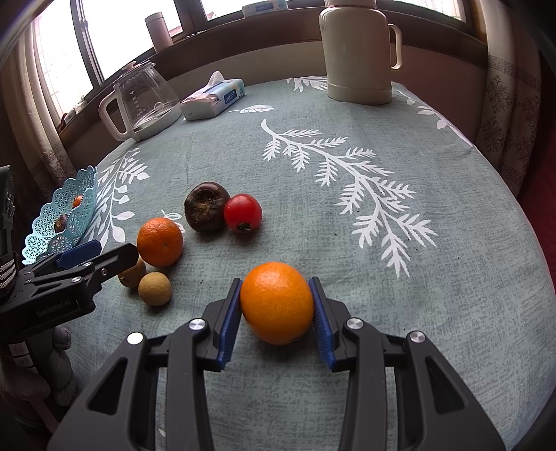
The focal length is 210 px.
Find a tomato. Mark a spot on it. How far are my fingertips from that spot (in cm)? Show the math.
Where the fingertips would meet: at (277, 287), depth: about 12.9 cm
Tomato: at (242, 212), depth: about 15.2 cm
Forward = object depth - fingertip depth = 15.2 - 12.9 = 2.3 cm
Right of the fingertips: about -2.5 cm
Down from the fingertips: about -4.8 cm
Total distance = sqrt(forward^2 + right^2 + down^2) = sqrt(2.3^2 + (-2.5)^2 + (-4.8)^2) = 5.9 cm
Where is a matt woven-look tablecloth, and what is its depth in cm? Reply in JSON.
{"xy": [452, 278], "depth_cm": 10.2}
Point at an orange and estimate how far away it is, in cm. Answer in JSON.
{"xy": [277, 302], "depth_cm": 9.1}
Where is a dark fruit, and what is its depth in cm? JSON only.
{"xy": [206, 211], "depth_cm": 16.5}
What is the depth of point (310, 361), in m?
0.097
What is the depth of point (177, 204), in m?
0.211
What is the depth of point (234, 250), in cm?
15.8
